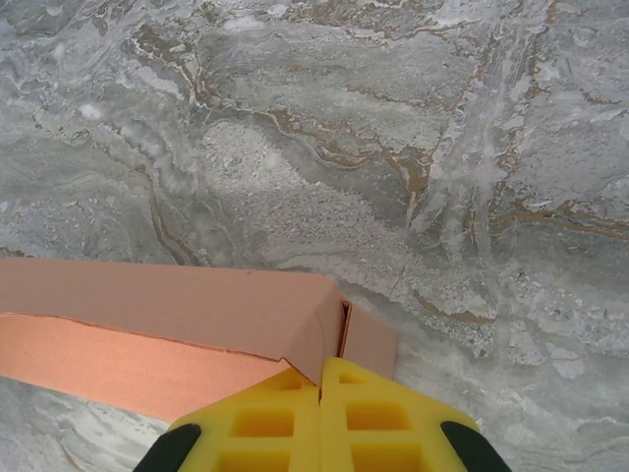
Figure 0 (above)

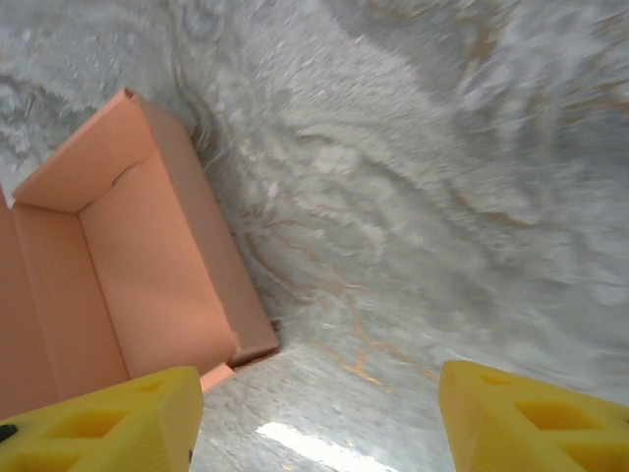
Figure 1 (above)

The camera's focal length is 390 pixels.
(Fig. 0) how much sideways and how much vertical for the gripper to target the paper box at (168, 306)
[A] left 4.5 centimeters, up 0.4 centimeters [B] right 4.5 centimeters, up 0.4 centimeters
A
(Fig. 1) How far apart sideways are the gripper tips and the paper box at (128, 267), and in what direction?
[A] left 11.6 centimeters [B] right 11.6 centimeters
A
